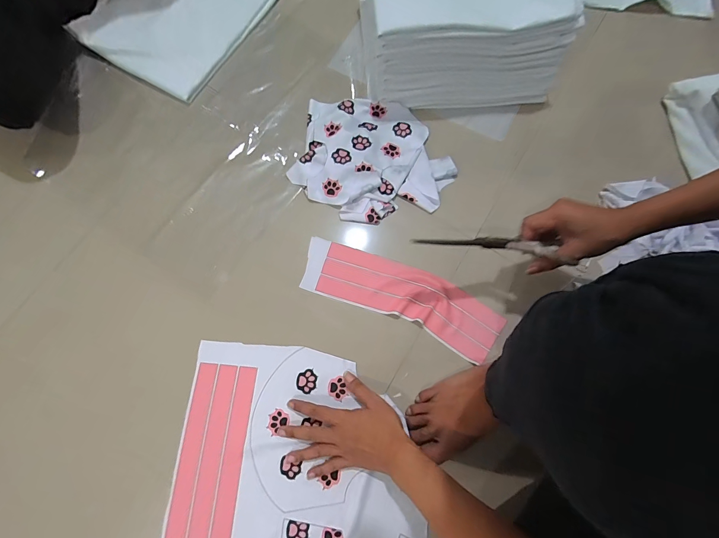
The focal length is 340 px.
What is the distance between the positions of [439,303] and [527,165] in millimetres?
358

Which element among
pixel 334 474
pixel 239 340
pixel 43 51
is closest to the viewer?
pixel 334 474

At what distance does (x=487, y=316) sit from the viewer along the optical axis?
1.905 ft

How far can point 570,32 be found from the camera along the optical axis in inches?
22.83

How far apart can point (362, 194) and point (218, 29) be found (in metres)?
0.496

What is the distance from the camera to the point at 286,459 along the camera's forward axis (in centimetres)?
51.7

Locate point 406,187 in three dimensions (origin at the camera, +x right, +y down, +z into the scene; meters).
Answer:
(0.089, -0.155, 0.640)

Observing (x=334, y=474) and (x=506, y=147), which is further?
(x=506, y=147)

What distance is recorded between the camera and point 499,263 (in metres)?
0.615

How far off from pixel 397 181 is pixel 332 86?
0.275 meters

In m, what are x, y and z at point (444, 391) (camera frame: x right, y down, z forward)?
(0.132, 0.191, 0.524)

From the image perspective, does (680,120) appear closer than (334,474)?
No

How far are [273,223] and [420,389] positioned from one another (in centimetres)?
39.3

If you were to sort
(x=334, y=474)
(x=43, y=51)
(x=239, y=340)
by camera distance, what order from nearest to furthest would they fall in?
(x=334, y=474)
(x=239, y=340)
(x=43, y=51)

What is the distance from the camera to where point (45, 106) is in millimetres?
647

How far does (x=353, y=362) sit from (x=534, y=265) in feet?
1.044

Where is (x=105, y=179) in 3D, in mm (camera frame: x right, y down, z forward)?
(-487, -171, 643)

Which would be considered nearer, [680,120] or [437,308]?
[437,308]

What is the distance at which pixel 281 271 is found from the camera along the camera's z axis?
1.987 ft

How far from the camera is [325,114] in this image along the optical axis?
2.207 ft

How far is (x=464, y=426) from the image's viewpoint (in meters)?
0.484

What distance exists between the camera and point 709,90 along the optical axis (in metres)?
0.636

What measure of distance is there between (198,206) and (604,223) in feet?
2.163
